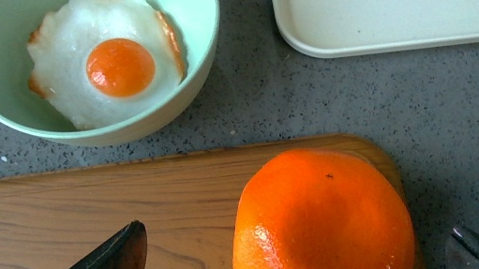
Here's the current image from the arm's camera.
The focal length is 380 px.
Query: As seen in the frame, on which horizontal side of the wooden cutting board at (x=28, y=226) are the fingertips?
Result: right
Query: Does the gripper overshoot the wooden cutting board at (x=28, y=226) with its fingertips when it advances 4.9 cm in its pointing direction? (Y/N)
Result: N
